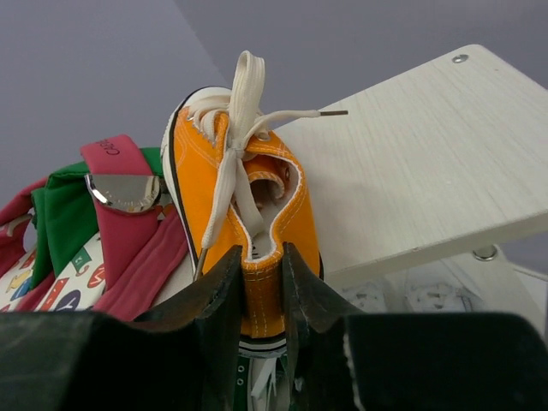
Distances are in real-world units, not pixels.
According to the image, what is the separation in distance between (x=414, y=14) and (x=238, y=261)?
14.36 inches

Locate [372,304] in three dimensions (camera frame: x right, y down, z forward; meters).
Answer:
(0.109, 0.109, 0.381)

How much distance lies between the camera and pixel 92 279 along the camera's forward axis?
0.225m

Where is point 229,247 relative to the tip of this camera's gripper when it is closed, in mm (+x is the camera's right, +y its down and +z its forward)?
(-15, -2, 2)

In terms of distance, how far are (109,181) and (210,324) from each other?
0.674 feet

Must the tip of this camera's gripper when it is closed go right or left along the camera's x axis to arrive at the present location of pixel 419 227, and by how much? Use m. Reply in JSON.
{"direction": "right", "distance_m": 0.081}

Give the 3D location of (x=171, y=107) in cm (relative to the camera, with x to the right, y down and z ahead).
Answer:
(-19.6, -18.9, 63.5)

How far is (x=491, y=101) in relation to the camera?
214 millimetres

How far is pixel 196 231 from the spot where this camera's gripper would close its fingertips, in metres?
0.041

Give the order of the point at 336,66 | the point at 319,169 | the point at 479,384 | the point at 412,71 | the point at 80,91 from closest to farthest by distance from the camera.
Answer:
the point at 479,384, the point at 319,169, the point at 412,71, the point at 336,66, the point at 80,91

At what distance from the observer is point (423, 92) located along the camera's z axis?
0.840 ft

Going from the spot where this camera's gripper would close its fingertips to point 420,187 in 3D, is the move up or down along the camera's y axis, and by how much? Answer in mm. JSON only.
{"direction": "up", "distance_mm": 31}

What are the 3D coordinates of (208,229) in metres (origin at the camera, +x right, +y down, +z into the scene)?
(-0.031, 0.010, 0.155)

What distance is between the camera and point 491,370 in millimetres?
31

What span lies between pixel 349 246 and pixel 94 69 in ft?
1.795

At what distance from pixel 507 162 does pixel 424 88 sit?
0.105 meters

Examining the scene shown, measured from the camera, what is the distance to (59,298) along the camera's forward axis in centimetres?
22.4

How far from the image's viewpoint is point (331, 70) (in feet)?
1.510

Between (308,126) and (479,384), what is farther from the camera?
(308,126)

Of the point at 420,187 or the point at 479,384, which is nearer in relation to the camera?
the point at 479,384

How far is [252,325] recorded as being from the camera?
0.137 metres

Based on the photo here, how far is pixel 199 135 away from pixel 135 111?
48.5 cm

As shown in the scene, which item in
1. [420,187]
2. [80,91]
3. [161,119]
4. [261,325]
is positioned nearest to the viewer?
[261,325]

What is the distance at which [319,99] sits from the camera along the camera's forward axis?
517 mm

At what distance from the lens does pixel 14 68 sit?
48.5 cm

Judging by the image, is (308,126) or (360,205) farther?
(308,126)

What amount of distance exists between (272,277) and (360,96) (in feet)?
0.722
